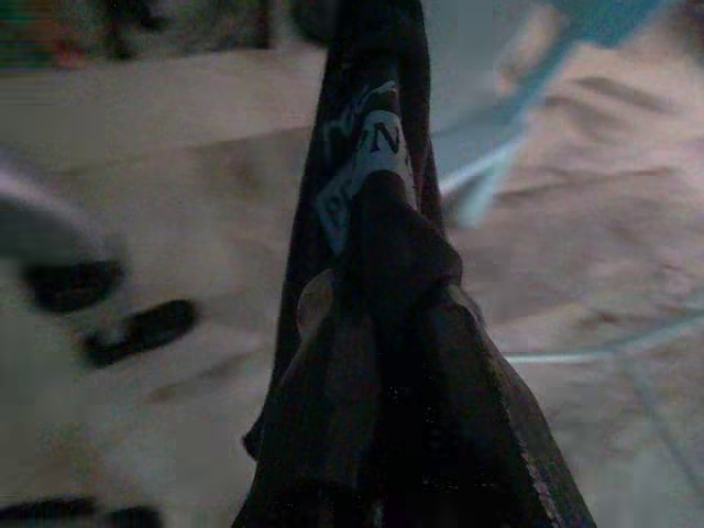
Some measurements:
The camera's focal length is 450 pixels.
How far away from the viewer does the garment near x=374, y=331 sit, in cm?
roughly 6.6 cm
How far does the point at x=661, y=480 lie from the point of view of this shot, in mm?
roughly 848 mm
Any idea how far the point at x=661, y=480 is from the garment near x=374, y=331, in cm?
roughly 106.3 cm
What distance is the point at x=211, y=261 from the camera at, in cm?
roughly 86.8 cm
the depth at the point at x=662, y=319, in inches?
roughly 39.1 in
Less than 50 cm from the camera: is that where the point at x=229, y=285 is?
no
